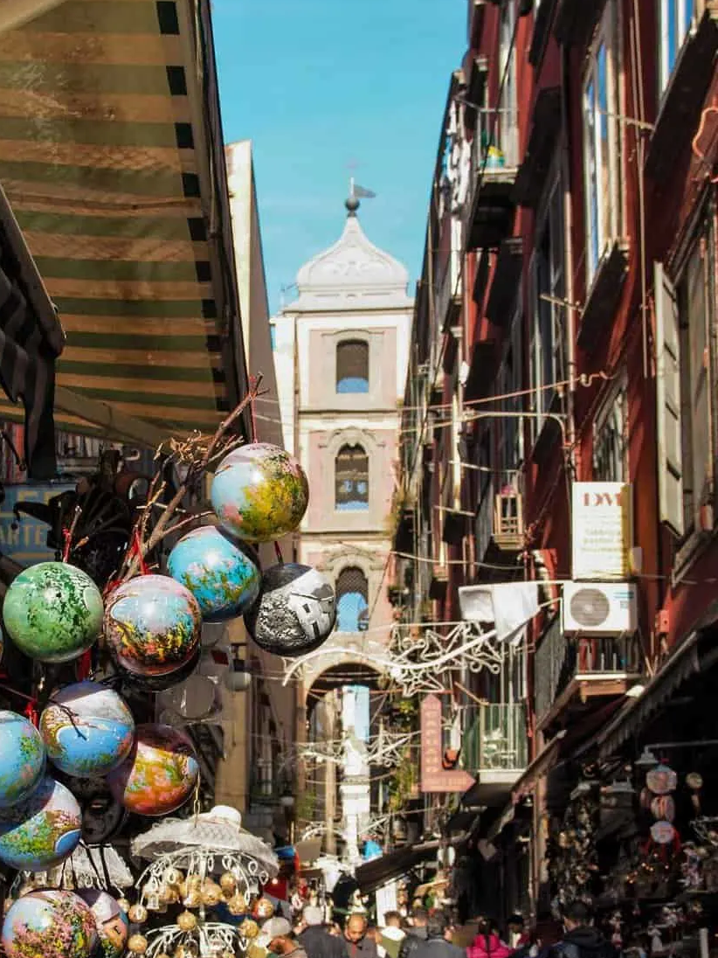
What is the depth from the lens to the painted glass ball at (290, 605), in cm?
468.0
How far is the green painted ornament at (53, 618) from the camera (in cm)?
404.3
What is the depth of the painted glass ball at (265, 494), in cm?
445.3
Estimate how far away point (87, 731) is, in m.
4.10
